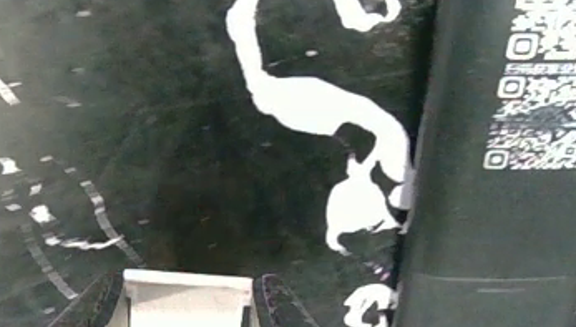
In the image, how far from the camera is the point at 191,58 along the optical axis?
13.9 cm

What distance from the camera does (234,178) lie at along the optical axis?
154 millimetres

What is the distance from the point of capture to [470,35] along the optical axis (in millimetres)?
125

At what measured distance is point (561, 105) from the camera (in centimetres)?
13.1

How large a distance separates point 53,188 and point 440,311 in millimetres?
88

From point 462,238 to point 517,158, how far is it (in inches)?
0.80

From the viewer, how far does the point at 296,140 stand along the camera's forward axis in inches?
5.89

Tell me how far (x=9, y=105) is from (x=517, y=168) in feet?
0.33

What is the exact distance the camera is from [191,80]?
0.14m

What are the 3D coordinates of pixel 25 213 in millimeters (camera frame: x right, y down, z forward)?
(-59, 11, 156)

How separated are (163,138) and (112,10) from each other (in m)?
0.03

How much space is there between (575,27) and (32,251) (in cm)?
12.0

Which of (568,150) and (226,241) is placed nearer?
(568,150)

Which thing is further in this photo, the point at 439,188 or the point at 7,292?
the point at 7,292

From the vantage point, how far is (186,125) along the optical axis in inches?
5.77

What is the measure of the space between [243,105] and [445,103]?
39 mm

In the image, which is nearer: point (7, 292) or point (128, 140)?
point (128, 140)

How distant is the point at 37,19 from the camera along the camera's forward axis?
133mm

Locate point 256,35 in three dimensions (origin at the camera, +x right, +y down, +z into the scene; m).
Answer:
(-0.006, -0.024, 0.137)

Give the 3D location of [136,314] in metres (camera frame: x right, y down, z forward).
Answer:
(-0.033, 0.033, 0.152)

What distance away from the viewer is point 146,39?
0.448ft
